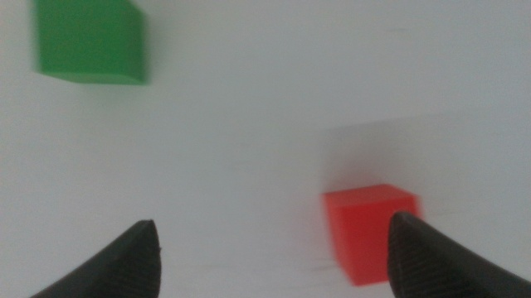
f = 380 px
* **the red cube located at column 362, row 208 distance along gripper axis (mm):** 90
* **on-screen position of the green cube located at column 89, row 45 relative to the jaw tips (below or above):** above
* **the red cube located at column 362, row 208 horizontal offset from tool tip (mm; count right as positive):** +52
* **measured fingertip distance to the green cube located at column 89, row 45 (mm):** 169
